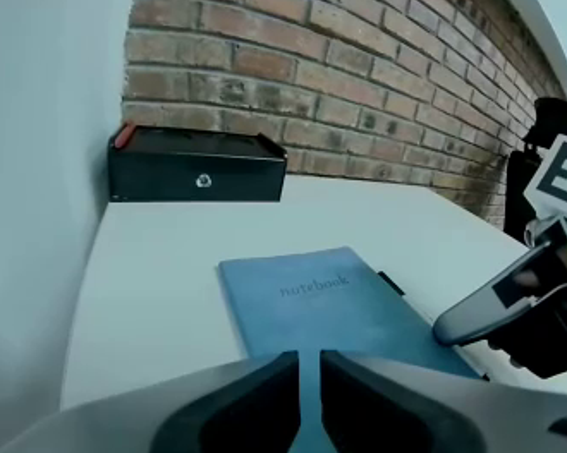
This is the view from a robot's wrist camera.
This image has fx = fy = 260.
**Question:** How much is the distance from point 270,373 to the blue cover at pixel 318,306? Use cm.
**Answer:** About 12.7cm

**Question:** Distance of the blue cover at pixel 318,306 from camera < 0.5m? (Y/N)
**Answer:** Y

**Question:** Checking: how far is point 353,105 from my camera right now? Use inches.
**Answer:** About 20.9in

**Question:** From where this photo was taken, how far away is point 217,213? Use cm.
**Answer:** About 33.9cm

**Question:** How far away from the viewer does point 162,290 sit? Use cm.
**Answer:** About 20.5cm

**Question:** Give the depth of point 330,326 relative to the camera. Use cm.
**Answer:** About 18.9cm

